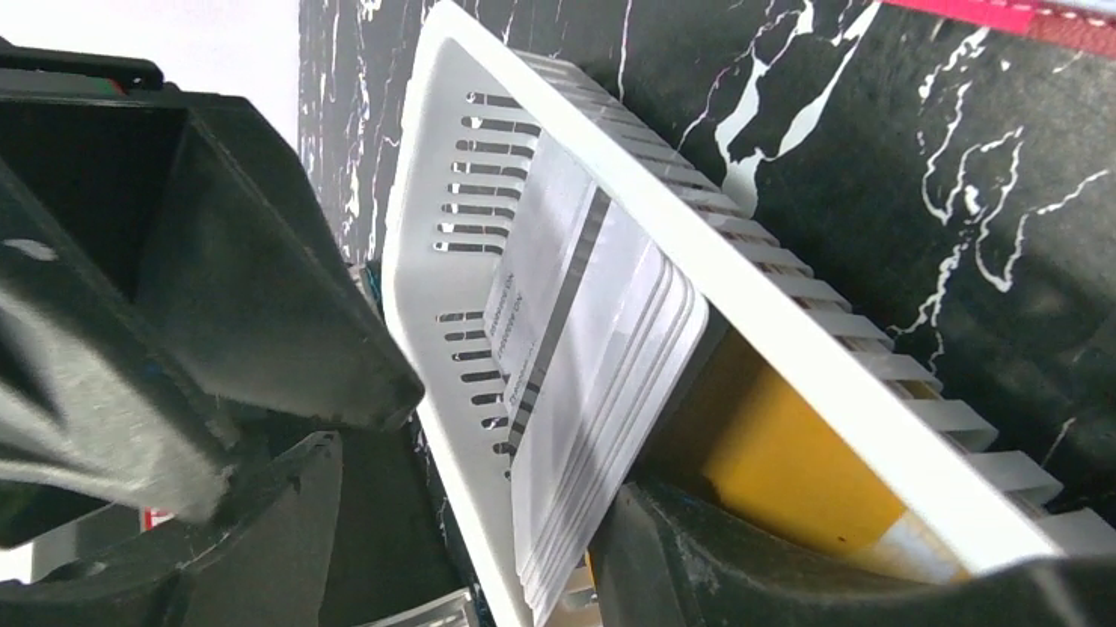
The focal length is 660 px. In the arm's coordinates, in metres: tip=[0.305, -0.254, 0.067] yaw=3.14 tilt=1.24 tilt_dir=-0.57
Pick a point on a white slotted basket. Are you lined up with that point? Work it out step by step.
White slotted basket: pixel (757, 287)
Spot straight below the gripper: (656, 409)
Error right in the picture ≈ 0.067 m
Error up in the picture ≈ 0.049 m
Picture right, in the arm's axes = (cos(yaw), sin(yaw)) = (cos(3.14), sin(3.14)) = (-1.000, 0.002)
Picture up, in the arm's axes = (-sin(yaw), cos(yaw)) = (-0.002, -1.000)
Move = error right · picture right + error up · picture up = 0.067 · (-1.000, 0.002) + 0.049 · (-0.002, -1.000) = (-0.067, -0.049) m
Goal = tip + move = (0.305, -0.254) + (-0.067, -0.049) = (0.238, -0.303) m
Distance to move = √((-0.067)² + (-0.049)²) = 0.083 m
Lined up (within 0.02 m)? 0.083 ≥ 0.02, so no
